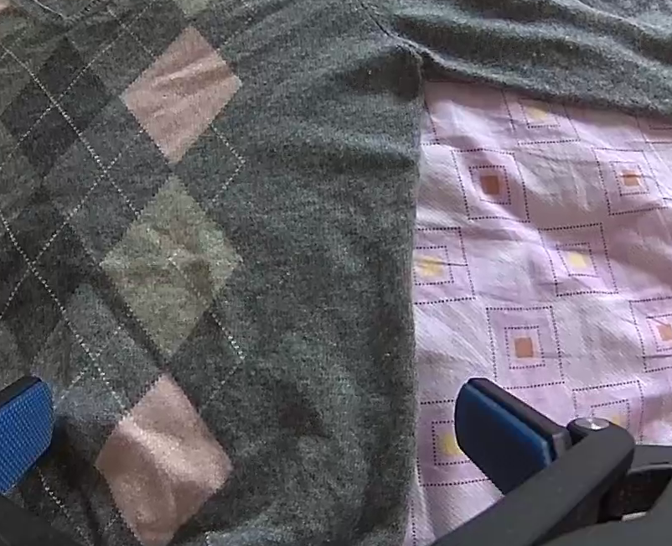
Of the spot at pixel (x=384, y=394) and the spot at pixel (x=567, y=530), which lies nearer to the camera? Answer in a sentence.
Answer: Looking at the spot at pixel (x=384, y=394) and the spot at pixel (x=567, y=530), the camera sits closer to the spot at pixel (x=567, y=530).
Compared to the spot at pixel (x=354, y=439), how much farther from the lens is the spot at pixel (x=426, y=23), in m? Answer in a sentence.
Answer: From the camera, the spot at pixel (x=426, y=23) is more distant than the spot at pixel (x=354, y=439) by 0.060m.
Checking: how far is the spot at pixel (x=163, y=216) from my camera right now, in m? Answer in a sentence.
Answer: Along the camera's viewing axis, the spot at pixel (x=163, y=216) is 0.273m out.
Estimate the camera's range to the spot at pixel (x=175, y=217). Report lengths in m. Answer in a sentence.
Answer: The distance between the lens and the spot at pixel (x=175, y=217) is 0.273m.
